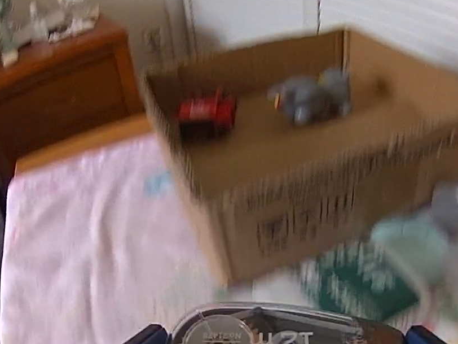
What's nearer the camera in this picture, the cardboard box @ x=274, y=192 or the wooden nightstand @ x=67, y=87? the cardboard box
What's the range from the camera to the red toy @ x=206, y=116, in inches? 14.5 inches
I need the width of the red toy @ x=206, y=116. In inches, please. 2.1 inches
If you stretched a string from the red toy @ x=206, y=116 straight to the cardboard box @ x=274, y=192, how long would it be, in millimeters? 168 millimeters
